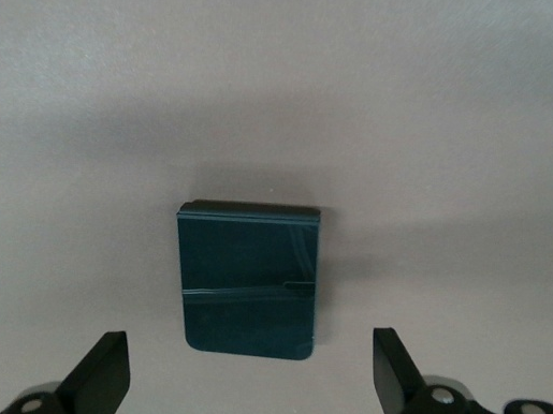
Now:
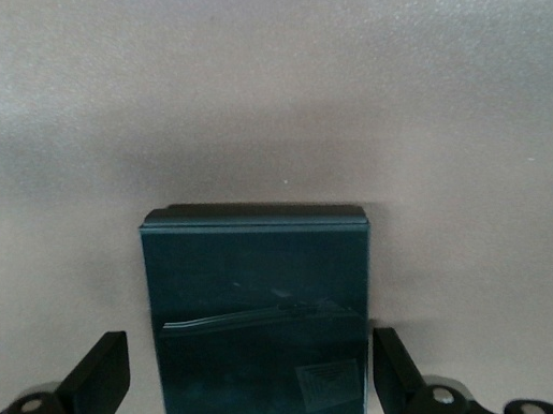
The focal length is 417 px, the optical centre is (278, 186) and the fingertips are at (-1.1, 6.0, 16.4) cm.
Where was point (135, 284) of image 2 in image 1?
[170, 249]
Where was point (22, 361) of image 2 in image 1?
[89, 297]
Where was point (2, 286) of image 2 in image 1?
[81, 245]
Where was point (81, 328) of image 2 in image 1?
[130, 277]
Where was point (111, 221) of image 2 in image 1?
[157, 207]
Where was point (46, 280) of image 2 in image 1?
[111, 243]
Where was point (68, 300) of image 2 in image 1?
[123, 258]
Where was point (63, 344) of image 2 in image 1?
[118, 286]
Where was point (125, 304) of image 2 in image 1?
[161, 262]
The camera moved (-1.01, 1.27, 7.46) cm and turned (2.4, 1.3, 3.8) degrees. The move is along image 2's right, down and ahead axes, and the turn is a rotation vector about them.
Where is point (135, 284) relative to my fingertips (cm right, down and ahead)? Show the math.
Match in image 1: (170, 249)
Lens distortion: small
With the camera's turn undone = (170, 249) rotated by (-2.4, -1.3, -3.8) degrees = (164, 275)
Parallax in x = 164 - 135 = 29 px
Pixels from centre = 164 - 278 = -114 px
Depth = (focal length * move right - pixels from centre * move ahead) / parallax = (417 * (-1.01) - (-114) * 7.46) / 29 = (-421.17 - (-850.44)) / 29 = 429.27 / 29 = 14.8 cm
Right of the camera = (x - centre x) * depth / focal length = (135 - 278) * 14.8 / 417 = -5.1 cm
Down from the camera = (y - centre y) * depth / focal length = (284 - 186) * 14.8 / 417 = 3.5 cm
Offset = (right, down, depth) - fingertips = (-5.1, 3.5, 14.8) - (-1.1, 6.0, 16.4) = (-4.0, -2.5, -1.6) cm
Would the fingertips close on that exact spot? no
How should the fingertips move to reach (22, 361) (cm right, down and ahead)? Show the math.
Match in image 1: (89, 297)
Lens distortion: small
With the camera's turn undone = (89, 297) rotated by (-2.4, -1.3, -3.8) degrees = (84, 330)
Parallax in x = 84 - 22 = 62 px
Pixels from centre = 84 - 278 = -194 px
Depth = (focal length * move right - pixels from centre * move ahead) / parallax = (417 * (-1.01) - (-194) * 7.46) / 62 = (-421.17 - (-1447.24)) / 62 = 1026.07 / 62 = 16.5 cm
Right of the camera ~ -10.3 cm
Down from the camera ~ 7.1 cm
Offset = (right, down, depth) - fingertips = (-10.3, 7.1, 16.5) - (-1.1, 6.0, 16.4) = (-9.2, 1.1, 0.1) cm
Would the fingertips close on that exact spot? no
